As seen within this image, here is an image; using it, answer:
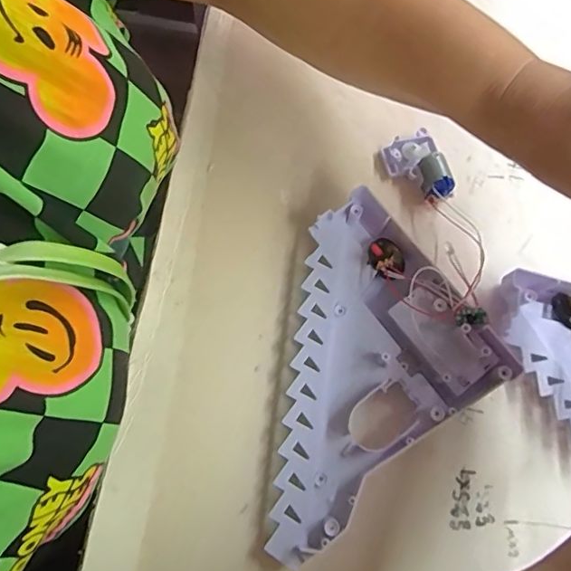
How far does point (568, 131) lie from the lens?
0.665 ft

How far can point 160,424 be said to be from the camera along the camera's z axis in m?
0.28

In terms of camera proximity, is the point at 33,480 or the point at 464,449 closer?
the point at 33,480

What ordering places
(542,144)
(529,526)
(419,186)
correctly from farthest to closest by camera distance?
1. (419,186)
2. (529,526)
3. (542,144)

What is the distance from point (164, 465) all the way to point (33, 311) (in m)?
0.11

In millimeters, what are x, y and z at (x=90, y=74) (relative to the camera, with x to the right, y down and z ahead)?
(-80, -87, 205)

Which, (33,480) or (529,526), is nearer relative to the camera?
(33,480)

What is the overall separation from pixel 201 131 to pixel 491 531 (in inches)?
11.55

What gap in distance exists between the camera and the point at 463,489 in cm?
27.9

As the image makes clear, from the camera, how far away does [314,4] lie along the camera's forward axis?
0.817 feet

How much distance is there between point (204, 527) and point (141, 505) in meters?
0.03

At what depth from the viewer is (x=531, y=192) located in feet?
1.11

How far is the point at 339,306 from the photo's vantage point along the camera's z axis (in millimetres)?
288

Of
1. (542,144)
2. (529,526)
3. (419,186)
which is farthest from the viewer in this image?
(419,186)

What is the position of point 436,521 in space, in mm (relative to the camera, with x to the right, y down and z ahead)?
(79, 123, 270)

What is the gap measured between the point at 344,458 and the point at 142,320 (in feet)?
0.44

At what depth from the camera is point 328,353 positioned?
0.923ft

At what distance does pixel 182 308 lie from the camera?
297mm

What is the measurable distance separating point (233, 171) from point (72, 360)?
16.1cm

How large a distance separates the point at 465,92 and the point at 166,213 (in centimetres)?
18.3

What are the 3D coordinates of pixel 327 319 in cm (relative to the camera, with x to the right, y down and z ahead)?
(2.4, 1.9, 28.5)

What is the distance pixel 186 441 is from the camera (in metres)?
0.28

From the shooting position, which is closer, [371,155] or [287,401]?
[287,401]
